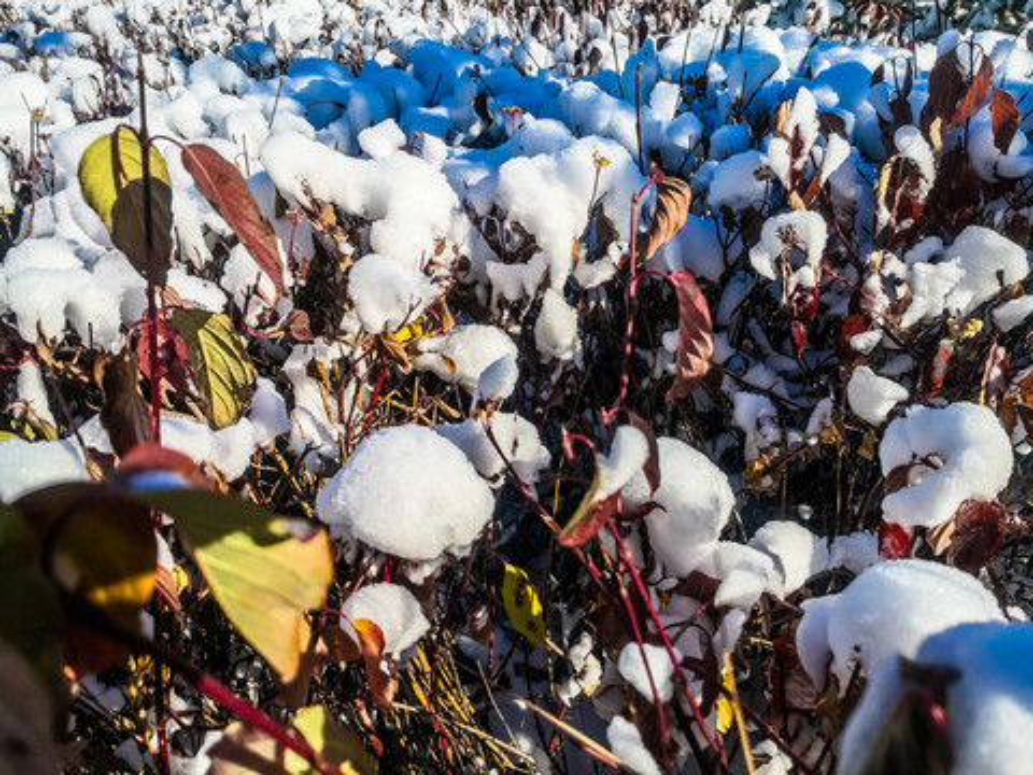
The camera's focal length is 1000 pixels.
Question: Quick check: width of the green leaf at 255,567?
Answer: Just about 36 mm.

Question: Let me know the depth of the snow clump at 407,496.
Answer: Roughly 449 mm.

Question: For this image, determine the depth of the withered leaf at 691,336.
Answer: It's 486 mm away.

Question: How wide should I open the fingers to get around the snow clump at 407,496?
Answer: Somewhere near 79 mm.

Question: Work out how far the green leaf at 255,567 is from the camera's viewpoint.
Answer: It's about 294 mm away.

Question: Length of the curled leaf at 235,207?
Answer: Somewhere around 74 mm.

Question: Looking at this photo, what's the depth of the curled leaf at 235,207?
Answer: It's about 420 mm away.

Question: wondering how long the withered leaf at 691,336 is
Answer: I'd say 59 mm.

